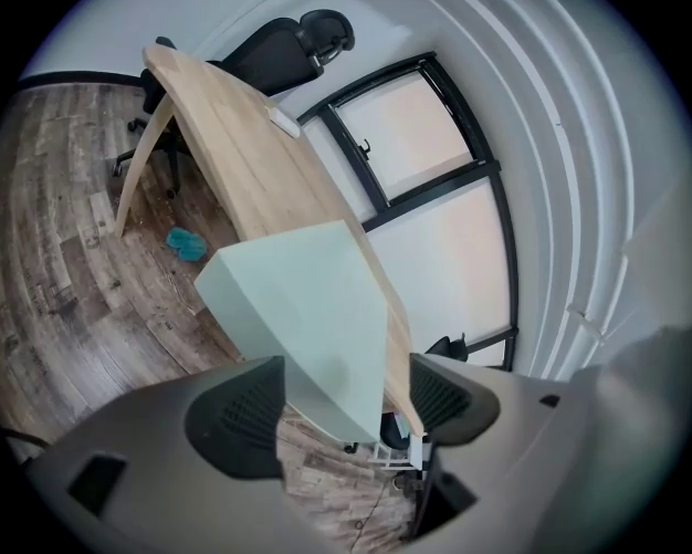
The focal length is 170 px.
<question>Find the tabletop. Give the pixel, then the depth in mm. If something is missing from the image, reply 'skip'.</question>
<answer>(229,139), 195 mm</answer>
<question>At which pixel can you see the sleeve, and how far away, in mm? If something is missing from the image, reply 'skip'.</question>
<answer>skip</answer>
